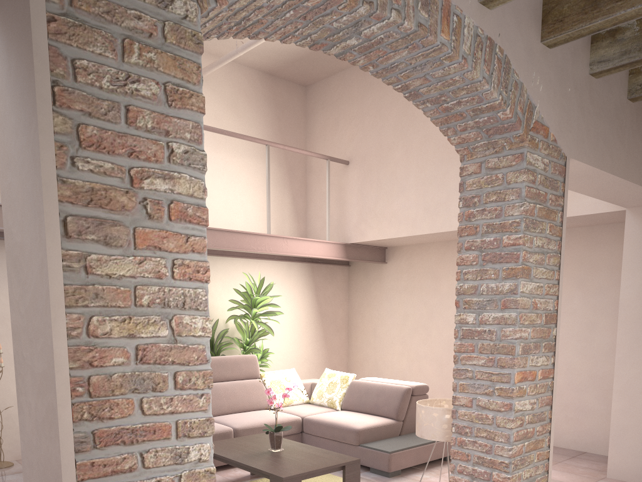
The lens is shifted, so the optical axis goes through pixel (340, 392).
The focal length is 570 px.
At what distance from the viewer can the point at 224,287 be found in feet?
22.0

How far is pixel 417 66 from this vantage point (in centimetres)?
246

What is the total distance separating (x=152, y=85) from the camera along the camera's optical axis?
1.51 metres

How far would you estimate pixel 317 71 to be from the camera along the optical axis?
22.4 feet

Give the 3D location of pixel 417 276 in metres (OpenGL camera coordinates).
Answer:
(0.97, 1.46, -7.15)

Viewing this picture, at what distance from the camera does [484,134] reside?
286cm

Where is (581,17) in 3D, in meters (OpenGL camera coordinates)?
(1.11, 1.72, -2.61)

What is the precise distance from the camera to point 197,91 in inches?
63.2

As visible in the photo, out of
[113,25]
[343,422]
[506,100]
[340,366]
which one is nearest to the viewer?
[113,25]

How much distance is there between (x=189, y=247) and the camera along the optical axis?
1.63 meters

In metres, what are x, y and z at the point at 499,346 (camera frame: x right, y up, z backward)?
(0.84, 0.25, -2.99)

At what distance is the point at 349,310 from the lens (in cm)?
810

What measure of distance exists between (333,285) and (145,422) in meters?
6.48

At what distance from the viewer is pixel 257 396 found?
5883mm

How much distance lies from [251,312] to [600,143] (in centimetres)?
388

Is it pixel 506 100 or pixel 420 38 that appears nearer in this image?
pixel 420 38

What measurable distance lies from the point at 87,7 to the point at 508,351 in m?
2.29

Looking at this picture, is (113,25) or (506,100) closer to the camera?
(113,25)

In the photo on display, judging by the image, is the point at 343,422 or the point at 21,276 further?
the point at 343,422

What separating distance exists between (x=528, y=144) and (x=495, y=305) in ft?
2.60

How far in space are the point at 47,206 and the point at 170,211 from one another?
323 millimetres

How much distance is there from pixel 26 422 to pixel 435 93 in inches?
88.7

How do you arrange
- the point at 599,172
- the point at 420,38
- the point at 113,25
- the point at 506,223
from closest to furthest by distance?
1. the point at 113,25
2. the point at 420,38
3. the point at 506,223
4. the point at 599,172
